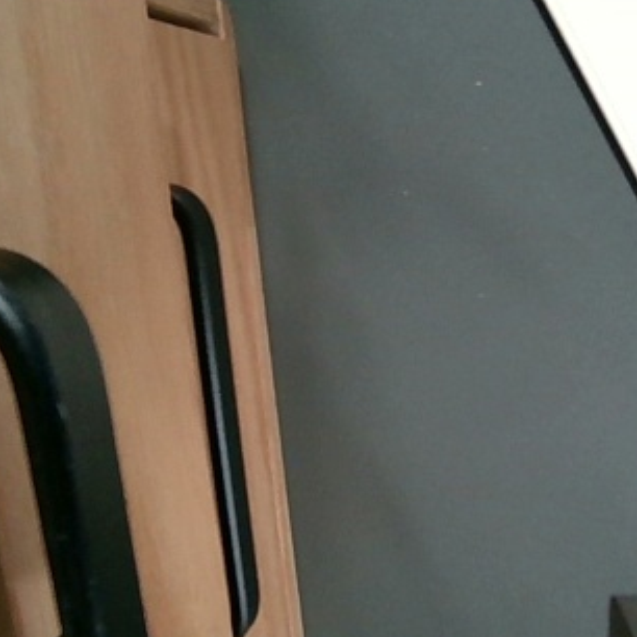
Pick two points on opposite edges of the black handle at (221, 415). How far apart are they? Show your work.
Real size ≈ 15.5 cm
Endpoints: (190, 192), (251, 623)
Apparent size = √((251 - 190)² + (623 - 192)²) = 435 px
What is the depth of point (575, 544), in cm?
39.9
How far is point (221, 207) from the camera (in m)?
0.345
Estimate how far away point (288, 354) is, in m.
0.405
